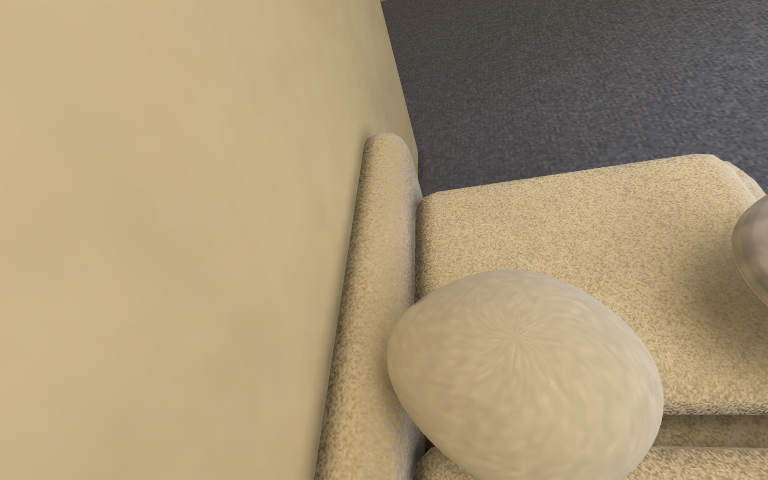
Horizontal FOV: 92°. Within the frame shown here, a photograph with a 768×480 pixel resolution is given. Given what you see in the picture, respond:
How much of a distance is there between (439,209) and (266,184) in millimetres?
433

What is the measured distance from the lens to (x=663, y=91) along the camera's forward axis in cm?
156.5

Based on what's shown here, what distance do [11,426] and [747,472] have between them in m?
0.668

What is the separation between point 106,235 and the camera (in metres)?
0.241

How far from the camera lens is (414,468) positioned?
55.1 centimetres

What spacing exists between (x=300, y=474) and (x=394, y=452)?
12.2cm

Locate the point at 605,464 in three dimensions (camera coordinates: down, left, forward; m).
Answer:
(0.200, -0.197, 0.331)

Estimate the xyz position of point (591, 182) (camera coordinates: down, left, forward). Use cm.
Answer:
(-11.2, -40.2, 72.2)

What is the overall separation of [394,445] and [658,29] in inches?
90.68

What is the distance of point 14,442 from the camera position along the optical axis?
183 millimetres

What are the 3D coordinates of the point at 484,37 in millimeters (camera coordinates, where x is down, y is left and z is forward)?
(-1221, -606, 2244)

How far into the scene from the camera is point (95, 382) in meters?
0.223

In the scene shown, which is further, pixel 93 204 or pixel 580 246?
pixel 580 246

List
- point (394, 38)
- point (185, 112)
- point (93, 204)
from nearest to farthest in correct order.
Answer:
point (93, 204) < point (185, 112) < point (394, 38)

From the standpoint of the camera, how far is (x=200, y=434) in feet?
0.973

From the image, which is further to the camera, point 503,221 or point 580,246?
point 503,221

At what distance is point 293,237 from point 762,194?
0.957m

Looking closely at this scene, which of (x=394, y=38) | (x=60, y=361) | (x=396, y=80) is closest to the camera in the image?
(x=60, y=361)

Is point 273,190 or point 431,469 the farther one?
point 431,469

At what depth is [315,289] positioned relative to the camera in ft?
1.730

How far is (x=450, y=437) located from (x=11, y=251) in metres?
0.373

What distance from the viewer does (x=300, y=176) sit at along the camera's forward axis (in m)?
0.523

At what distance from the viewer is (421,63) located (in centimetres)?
225.7
